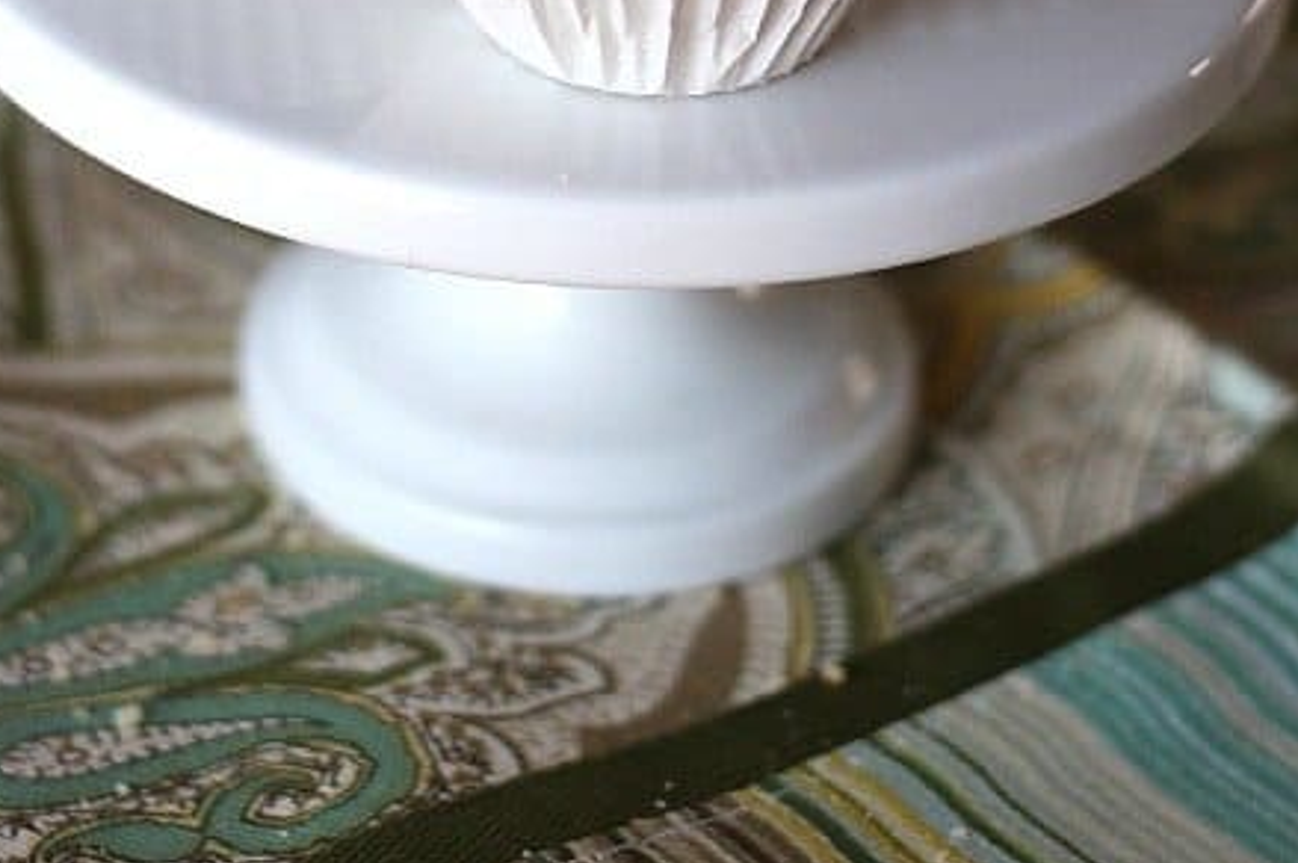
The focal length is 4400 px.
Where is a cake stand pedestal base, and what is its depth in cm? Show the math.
Location: (575, 418)
Endpoints: (243, 394), (912, 435)
Apparent size = √((912 - 243)² + (435 - 394)²) = 670 px
Actual size ≈ 6.8 cm
Depth = focal length × actual size / apparent size = 4400 × 6.8 / 670 = 44.7 cm
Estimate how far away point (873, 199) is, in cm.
39.2
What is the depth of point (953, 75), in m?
0.408
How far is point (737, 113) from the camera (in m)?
0.402
